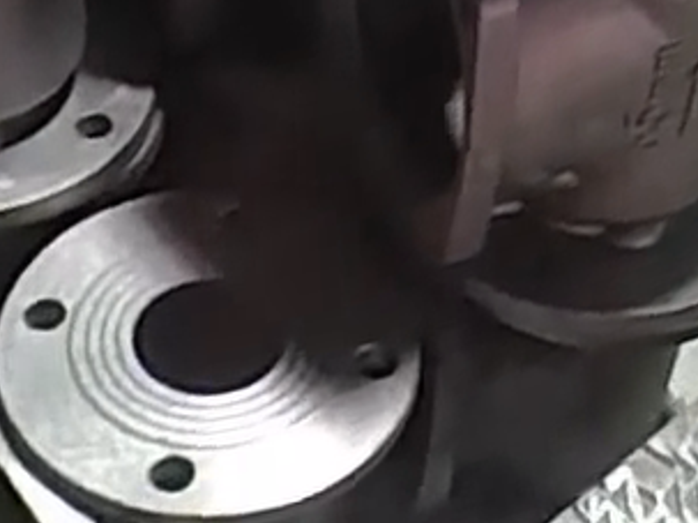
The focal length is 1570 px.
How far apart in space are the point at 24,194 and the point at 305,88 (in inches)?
6.23

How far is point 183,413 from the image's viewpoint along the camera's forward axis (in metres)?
0.635

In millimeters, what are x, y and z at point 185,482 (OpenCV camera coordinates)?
(-65, 88, 620)

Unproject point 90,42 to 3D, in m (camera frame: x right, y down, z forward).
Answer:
(-0.124, -0.105, 0.764)

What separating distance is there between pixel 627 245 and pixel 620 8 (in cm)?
14.8

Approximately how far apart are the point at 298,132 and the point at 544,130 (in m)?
0.225

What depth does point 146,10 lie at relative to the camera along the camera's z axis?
2.476ft

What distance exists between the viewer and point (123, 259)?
696mm

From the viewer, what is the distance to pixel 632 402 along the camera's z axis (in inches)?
30.53

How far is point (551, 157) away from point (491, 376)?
15.5cm

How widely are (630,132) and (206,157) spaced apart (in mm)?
278

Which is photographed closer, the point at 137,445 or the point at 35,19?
the point at 137,445

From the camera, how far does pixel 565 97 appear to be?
1.995 feet

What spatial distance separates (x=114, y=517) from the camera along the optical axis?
61.1 centimetres

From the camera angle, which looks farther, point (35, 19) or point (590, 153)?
point (35, 19)

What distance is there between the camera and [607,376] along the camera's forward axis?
0.763 meters

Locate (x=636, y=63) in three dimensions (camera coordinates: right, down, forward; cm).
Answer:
(11.0, -7.5, 60.6)

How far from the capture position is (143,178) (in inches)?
28.96

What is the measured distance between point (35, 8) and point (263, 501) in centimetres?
25.4

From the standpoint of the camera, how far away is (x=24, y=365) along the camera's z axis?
64.1 cm
